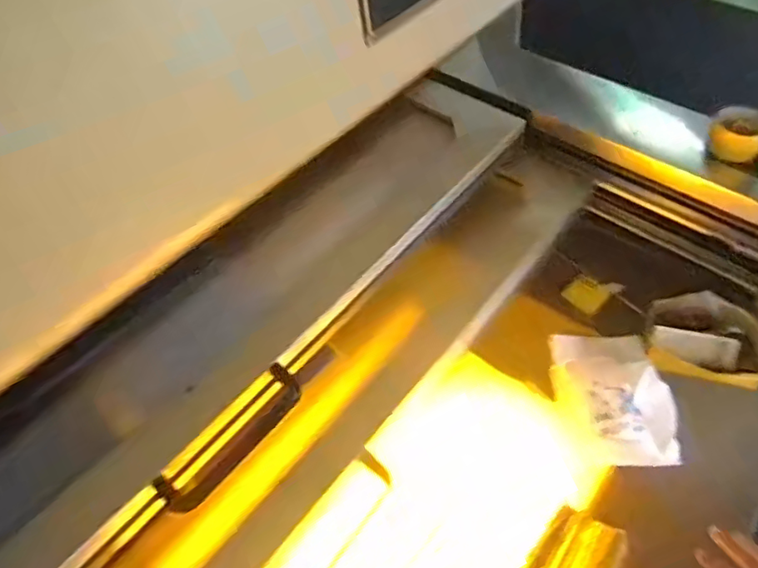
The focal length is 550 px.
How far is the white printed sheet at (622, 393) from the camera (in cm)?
89.3
